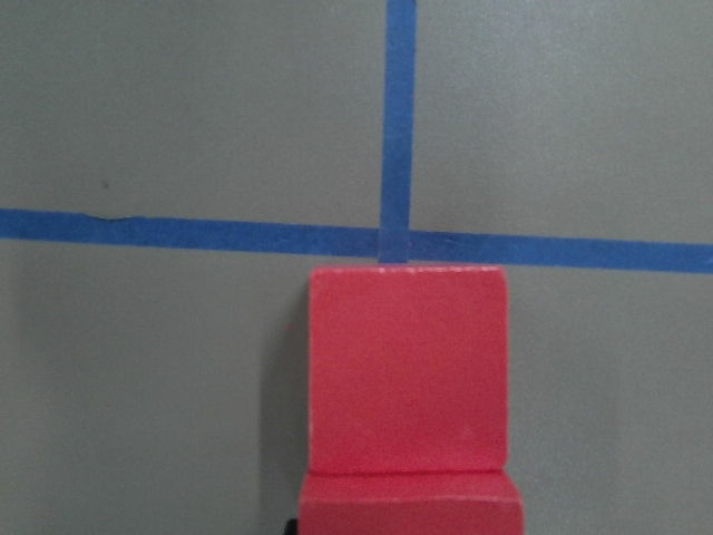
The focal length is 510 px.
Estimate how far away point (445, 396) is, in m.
0.135
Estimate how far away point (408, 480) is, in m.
0.131
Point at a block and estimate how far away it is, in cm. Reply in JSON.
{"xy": [409, 339], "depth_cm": 13.5}
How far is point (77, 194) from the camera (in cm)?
17.4
